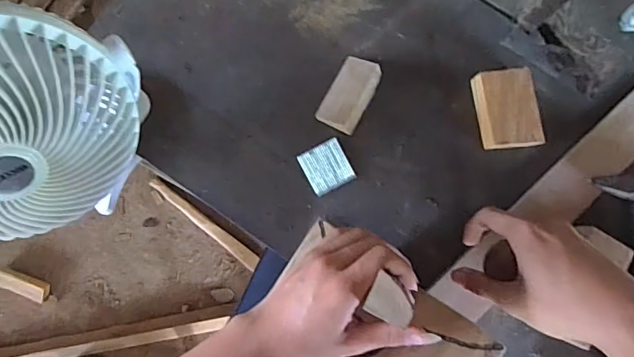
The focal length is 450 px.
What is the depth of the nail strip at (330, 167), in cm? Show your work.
Edge pixels: (315, 146), (338, 188)
True size ≈ 4.6 cm
Apparent size = √((338 - 315)² + (188 - 146)²) = 48 px
Distance from the camera = focal length · true size / apparent size = 450 · 4.6 / 48 = 43.1 cm
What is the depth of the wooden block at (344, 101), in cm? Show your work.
Edge pixels: (369, 61), (331, 127)
True size ≈ 7.4 cm
Apparent size = √((369 - 331)² + (127 - 61)²) = 76 px
Distance from the camera = focal length · true size / apparent size = 450 · 7.4 / 76 = 43.8 cm
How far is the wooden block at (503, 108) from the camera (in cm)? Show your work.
Edge pixels: (498, 70), (514, 149)
True size ≈ 7.6 cm
Apparent size = √((514 - 498)² + (149 - 70)²) = 81 px
Distance from the camera = focal length · true size / apparent size = 450 · 7.6 / 81 = 42.2 cm
